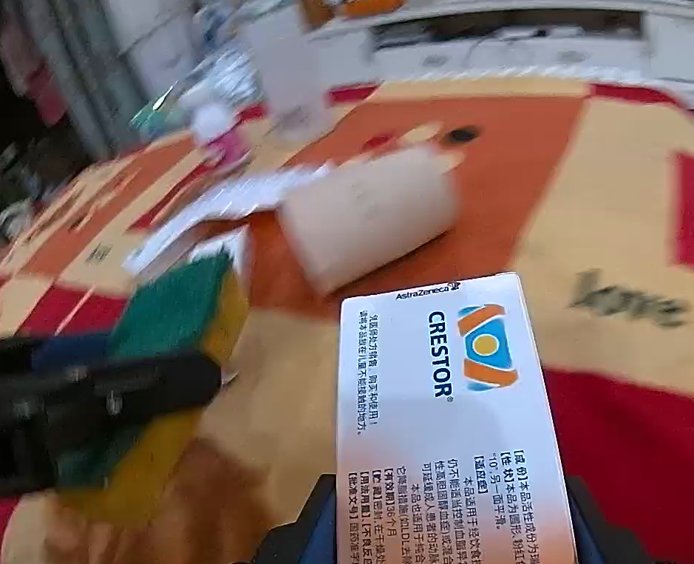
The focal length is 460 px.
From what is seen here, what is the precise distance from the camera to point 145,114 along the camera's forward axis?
2283mm

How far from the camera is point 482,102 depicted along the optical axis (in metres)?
0.425

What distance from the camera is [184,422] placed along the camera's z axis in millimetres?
126

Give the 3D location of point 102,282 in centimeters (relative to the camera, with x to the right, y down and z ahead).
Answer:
(-25.3, -1.1, 42.2)

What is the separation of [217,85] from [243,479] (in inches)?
91.37

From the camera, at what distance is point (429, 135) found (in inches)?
15.33

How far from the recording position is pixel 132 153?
86.7 cm

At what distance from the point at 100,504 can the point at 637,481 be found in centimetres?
17.5

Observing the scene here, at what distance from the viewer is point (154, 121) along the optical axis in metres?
2.298

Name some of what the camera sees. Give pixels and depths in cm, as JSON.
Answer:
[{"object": "Crestor box", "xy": [460, 497], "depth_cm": 9.3}]

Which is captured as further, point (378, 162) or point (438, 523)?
point (378, 162)

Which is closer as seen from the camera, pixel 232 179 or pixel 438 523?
pixel 438 523

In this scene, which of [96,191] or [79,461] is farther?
[96,191]

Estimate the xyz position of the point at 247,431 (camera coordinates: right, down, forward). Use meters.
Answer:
(-0.049, 0.069, 0.208)

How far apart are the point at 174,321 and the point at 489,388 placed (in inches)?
4.07

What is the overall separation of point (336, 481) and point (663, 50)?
1790mm

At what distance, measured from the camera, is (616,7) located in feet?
3.931

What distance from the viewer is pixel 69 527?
0.666 feet
